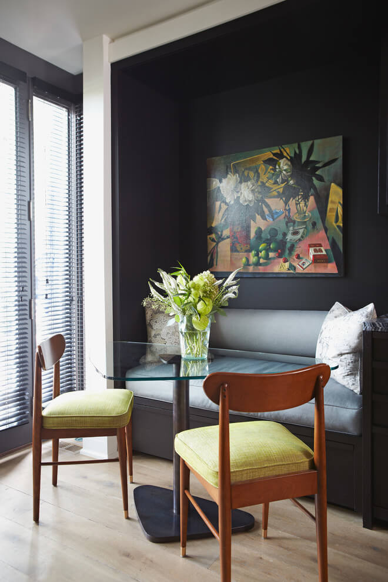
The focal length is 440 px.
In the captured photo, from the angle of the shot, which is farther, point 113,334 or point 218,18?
point 113,334

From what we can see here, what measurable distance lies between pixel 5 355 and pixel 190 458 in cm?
183

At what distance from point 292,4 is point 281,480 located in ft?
7.72

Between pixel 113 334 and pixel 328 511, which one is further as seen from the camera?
pixel 113 334

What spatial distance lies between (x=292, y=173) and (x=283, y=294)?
0.86m

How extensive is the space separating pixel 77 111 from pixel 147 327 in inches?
72.2

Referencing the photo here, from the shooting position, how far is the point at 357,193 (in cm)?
290

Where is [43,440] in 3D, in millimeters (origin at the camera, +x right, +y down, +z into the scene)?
(-1164, 1155, 3393)

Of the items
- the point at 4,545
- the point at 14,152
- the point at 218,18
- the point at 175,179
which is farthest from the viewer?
the point at 175,179

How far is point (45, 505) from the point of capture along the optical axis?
2.31 metres

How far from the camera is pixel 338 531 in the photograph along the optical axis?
6.77 feet

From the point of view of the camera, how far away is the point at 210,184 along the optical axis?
3.51 metres

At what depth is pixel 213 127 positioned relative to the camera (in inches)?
139

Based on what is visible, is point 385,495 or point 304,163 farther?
point 304,163

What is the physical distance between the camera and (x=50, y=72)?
11.0ft

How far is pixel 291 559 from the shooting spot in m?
1.86

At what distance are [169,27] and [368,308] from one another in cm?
213

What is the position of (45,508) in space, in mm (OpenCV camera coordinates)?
(-770, 1127, 2281)

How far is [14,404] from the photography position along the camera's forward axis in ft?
10.0

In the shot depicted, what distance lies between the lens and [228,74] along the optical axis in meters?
3.13

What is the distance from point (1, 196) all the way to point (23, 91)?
79 centimetres

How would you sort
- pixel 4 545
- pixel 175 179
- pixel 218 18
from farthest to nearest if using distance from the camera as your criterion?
pixel 175 179 > pixel 218 18 > pixel 4 545

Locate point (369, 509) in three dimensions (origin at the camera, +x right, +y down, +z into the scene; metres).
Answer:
(0.84, 1.04, 2.09)
